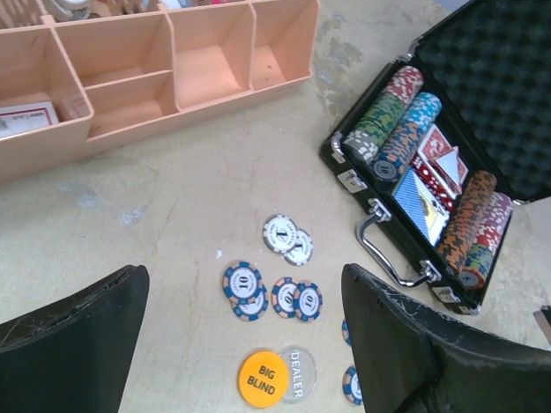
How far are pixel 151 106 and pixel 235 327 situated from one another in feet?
0.70

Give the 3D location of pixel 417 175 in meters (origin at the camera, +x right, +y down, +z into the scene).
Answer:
(0.181, -0.039, 0.490)

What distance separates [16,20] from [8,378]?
31.0cm

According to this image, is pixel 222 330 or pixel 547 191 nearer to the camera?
pixel 222 330

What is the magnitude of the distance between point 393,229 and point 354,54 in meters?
0.24

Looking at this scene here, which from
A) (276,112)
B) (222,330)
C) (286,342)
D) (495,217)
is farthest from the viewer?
(495,217)

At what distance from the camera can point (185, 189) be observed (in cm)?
34.8

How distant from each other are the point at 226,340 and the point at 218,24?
0.28 meters

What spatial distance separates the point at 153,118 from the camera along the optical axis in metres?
0.33

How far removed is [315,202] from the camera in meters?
0.43

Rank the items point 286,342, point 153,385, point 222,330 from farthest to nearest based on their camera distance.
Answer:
point 286,342 → point 222,330 → point 153,385

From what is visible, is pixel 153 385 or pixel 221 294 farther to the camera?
pixel 221 294

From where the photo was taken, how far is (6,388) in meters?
0.07

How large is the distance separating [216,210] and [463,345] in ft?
0.99

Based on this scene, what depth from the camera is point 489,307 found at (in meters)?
0.56

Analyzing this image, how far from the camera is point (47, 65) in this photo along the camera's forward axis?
0.858 feet

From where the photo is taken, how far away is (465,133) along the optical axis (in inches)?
21.56

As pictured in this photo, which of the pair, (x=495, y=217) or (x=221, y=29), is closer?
(x=221, y=29)

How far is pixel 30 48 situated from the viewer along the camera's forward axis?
0.780 ft

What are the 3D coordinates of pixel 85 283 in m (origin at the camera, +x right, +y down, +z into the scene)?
(-0.148, 0.060, 0.288)

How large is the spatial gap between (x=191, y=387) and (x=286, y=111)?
29.8 cm

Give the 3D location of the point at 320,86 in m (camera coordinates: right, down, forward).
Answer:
(0.055, -0.147, 0.468)

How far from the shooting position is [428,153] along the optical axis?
20.26 inches
